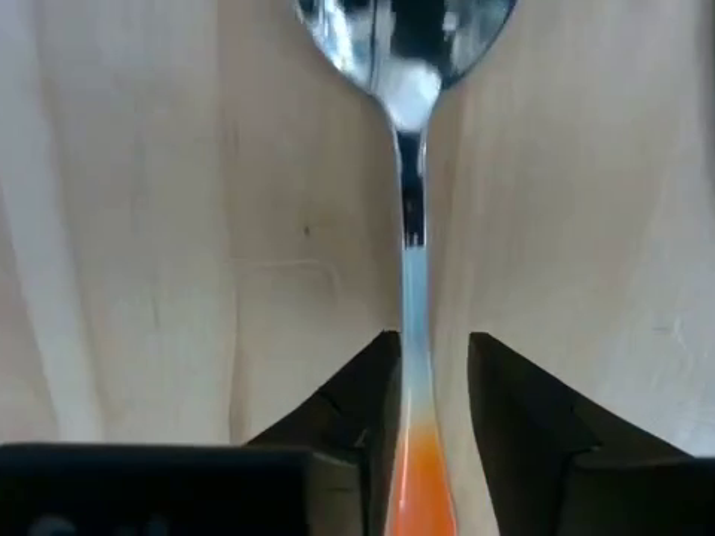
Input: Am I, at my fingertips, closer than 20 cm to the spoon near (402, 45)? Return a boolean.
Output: true
